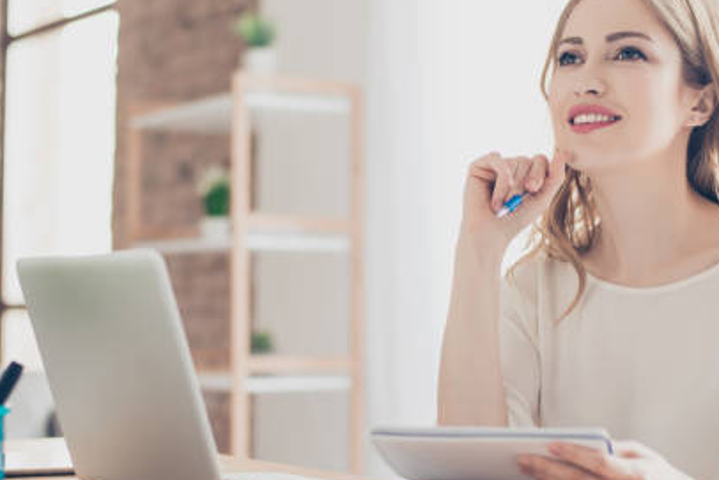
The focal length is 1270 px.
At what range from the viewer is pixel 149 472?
1.12 meters

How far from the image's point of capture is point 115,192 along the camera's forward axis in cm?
546

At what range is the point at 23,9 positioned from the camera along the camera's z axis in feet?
21.9

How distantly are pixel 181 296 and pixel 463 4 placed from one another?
2024 mm

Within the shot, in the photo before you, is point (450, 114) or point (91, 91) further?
point (91, 91)

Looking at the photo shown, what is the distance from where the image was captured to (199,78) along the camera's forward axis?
494 cm

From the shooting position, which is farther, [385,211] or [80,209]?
[80,209]

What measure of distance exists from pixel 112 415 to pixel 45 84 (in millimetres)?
5655

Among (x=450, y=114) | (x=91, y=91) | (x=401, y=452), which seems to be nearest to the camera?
(x=401, y=452)

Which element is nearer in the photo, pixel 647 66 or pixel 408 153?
pixel 647 66

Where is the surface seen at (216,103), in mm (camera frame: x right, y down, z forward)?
(-426, -408, 3803)

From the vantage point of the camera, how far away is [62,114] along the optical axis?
20.9ft

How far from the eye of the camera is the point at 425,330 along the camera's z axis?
351cm

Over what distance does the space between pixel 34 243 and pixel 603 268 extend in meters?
5.18

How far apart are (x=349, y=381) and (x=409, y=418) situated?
30cm

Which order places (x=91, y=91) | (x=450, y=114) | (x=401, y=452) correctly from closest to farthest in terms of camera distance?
(x=401, y=452)
(x=450, y=114)
(x=91, y=91)

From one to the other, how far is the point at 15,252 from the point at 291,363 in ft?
11.0

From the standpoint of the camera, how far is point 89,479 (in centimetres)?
129

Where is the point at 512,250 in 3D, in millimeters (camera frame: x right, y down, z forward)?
(375, 26, 3102)

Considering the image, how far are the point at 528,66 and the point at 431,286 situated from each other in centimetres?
67

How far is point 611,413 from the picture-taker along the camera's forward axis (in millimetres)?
1673

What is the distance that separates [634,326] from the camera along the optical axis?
5.48 ft

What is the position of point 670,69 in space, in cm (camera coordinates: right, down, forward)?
(41, -22, 167)
